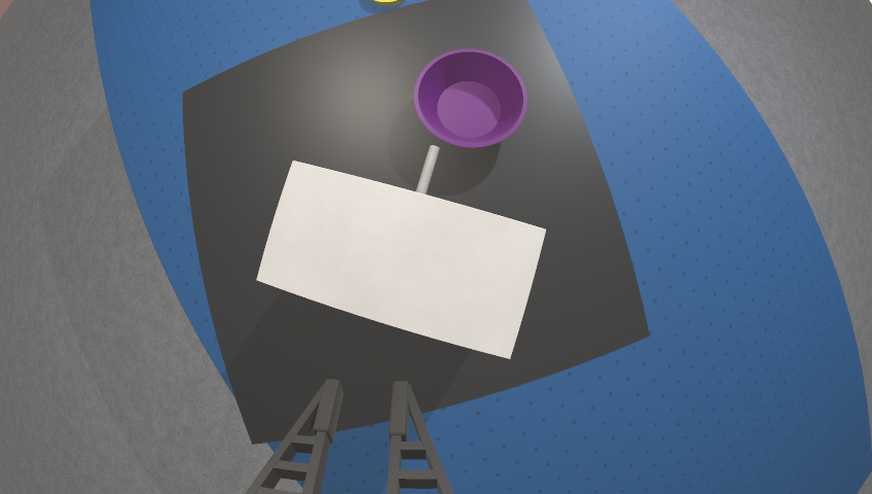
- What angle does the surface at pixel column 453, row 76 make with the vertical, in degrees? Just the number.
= 34
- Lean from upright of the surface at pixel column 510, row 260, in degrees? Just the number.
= 90
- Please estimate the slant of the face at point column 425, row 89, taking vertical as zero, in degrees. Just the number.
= 28
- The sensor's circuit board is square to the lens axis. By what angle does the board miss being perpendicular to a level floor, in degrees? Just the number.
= 85
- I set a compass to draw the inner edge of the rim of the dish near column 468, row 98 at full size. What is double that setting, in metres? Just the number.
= 0.100
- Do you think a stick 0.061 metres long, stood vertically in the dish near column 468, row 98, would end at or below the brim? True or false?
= false
